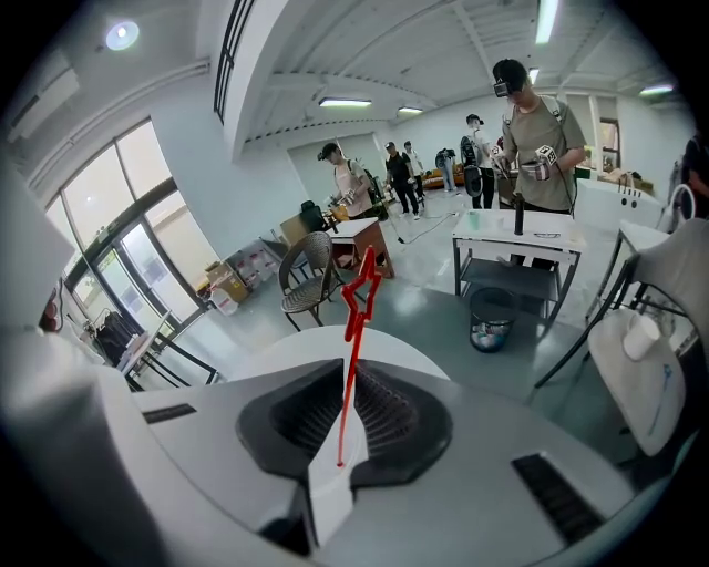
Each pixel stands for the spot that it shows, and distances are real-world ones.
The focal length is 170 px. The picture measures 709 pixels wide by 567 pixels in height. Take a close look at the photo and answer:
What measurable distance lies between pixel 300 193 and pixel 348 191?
2.420m

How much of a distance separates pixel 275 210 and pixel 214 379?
327.8 centimetres

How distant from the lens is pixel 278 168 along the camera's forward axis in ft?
10.324

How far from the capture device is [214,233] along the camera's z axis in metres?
2.692

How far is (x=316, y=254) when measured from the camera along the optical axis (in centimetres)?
120.3

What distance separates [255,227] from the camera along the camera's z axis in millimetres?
3172

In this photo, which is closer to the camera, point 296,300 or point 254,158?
point 296,300

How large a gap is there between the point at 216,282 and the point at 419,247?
3331mm

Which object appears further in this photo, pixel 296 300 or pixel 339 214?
pixel 339 214

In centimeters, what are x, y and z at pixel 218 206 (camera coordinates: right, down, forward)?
(-263.2, -139.8, 261.5)

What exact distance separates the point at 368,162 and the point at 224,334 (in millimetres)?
5476

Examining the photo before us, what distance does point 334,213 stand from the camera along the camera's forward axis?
12.077 feet

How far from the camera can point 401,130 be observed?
13.748 ft

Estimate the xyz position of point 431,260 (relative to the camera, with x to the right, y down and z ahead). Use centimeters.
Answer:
(99.1, -21.4, 199.0)

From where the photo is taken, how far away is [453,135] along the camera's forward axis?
3.337 metres

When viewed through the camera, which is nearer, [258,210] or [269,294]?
[269,294]

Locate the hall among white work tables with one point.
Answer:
(516, 233)

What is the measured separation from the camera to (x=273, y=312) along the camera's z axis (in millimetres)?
2016
